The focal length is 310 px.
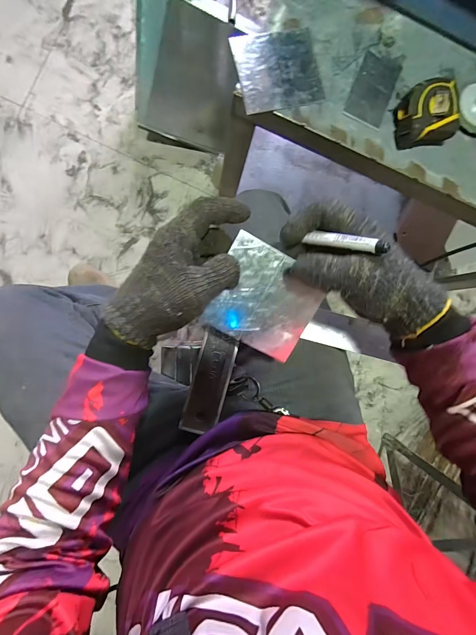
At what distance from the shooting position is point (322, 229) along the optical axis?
0.939 ft

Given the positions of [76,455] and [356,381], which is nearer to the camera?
[76,455]

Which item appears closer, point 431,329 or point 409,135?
point 431,329

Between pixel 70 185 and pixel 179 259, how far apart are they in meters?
0.79

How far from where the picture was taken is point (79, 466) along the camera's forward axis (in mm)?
258

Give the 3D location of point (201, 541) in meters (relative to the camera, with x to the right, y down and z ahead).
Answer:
(-0.029, 0.178, 0.247)

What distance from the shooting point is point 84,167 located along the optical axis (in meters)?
0.87

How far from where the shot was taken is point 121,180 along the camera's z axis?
88.7cm

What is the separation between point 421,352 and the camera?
281mm

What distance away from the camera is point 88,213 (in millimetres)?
878

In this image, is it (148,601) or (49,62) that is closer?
(148,601)

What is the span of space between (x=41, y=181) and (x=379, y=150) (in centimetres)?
85.6

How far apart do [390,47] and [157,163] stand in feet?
2.16

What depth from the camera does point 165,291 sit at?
0.26m

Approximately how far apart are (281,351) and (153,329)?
0.14 m

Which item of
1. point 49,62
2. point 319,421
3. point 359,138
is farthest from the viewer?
point 49,62

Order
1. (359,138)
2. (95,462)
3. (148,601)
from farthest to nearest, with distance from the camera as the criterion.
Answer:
(359,138) > (95,462) > (148,601)

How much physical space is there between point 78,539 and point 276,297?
0.28m

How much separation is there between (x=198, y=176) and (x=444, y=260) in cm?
83.3

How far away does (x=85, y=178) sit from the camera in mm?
873

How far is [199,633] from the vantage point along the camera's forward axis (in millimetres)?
190

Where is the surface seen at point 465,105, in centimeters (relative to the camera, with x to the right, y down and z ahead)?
(30.8, -28.7, 42.1)

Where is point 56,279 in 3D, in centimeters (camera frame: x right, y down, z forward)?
(-49.6, -10.3, 84.8)
